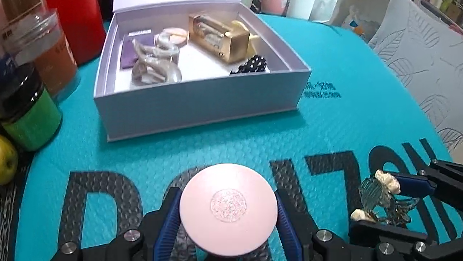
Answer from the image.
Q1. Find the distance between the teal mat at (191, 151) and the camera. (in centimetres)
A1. about 20.9 centimetres

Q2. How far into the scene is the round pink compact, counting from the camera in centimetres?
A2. about 10.3 centimetres

